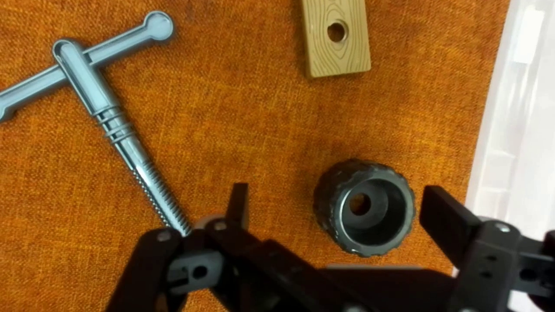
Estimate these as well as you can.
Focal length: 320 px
How wide must the gripper open to fit around the black nut at (363,193)?
Around 6.0 centimetres.

In terms of depth, which comes first from the camera: the metal T-handled screw at (87,81) or the black nut at (363,193)?
The metal T-handled screw.

Find the real distance, not the image one, between the tan wood-grained block at (336,26) and the black nut at (363,193).
Around 10.4 centimetres.

How far does the tan wood-grained block at (336,26) lie from the point of view of this shot?
Around 19.0 centimetres.

